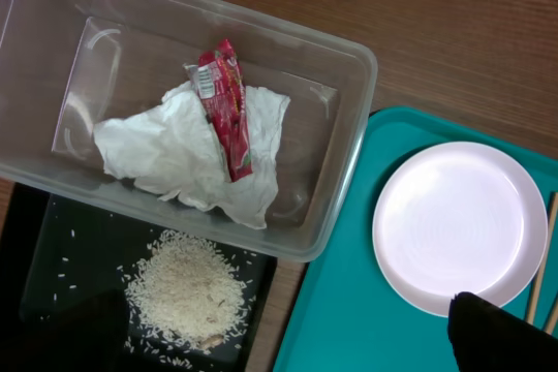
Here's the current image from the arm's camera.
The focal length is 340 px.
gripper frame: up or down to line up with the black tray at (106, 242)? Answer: down
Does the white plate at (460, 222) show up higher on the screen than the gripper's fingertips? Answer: yes
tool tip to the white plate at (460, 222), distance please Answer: approx. 33.4 cm
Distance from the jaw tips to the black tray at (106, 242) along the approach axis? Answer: approx. 23.2 cm
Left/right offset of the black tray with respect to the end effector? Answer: left by 20.2 cm
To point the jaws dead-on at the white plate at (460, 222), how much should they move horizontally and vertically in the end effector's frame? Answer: right by 18.8 cm, down by 12.6 cm
